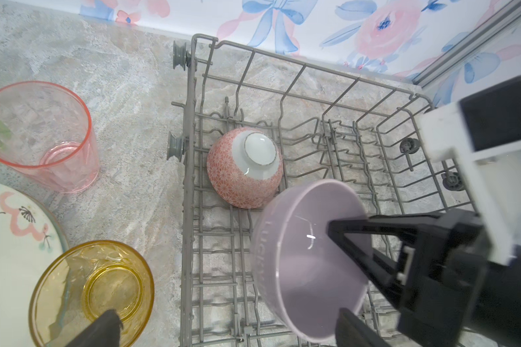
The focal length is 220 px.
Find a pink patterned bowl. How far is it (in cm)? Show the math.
Position in the image: (244, 164)
Opposite edges: (218, 194), (273, 142)
Size in the image = sqrt((273 - 218)**2 + (194 - 142)**2) = 76 px
Real size ~ 9.8 cm
Depth = focal length * real size / size in the image = 220 * 9.8 / 76 = 28.4 cm
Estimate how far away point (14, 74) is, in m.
0.291
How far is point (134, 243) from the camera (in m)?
0.269
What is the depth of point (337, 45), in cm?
50.5
